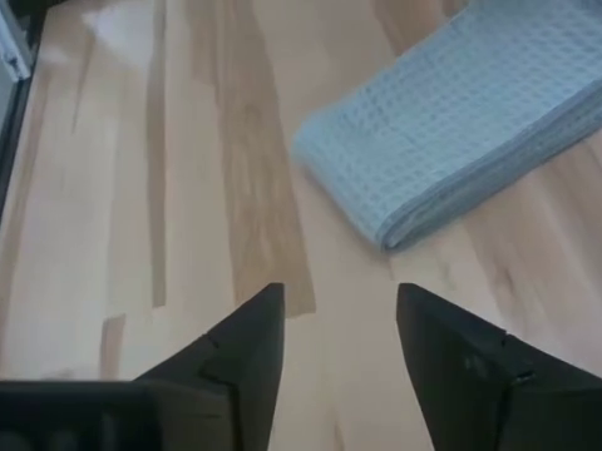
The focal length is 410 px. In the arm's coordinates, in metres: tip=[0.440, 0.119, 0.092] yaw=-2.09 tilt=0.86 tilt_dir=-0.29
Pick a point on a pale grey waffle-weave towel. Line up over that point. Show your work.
Pale grey waffle-weave towel: pixel (533, 68)
Spot straight below the gripper: (379, 359)
Gap right in the image ≈ 0.106 m
Gap up in the image ≈ 0.164 m
Image right, in the arm's axes = (cos(yaw), sin(yaw)) = (cos(-2.09), sin(-2.09)) = (-0.496, -0.868)
Image up, in the arm's axes = (-sin(yaw), cos(yaw)) = (0.868, -0.496)
Move = gap right × image right + gap up × image up = 0.106 × (-0.496, -0.868) + 0.164 × (0.868, -0.496) = (0.090, -0.173) m
New position = tip + move = (0.440, 0.119) + (0.090, -0.173) = (0.530, -0.054) m
Length of the move = √(0.090² + (-0.173)²) = 0.195 m
Lined up already (within 0.02 m)? 0.195 ≥ 0.02, so no
